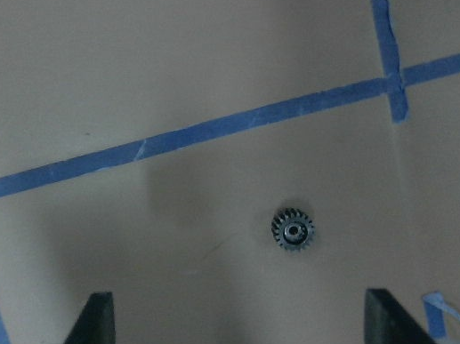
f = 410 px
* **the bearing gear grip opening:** 0.9 inches.
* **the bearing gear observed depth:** 8.8 inches.
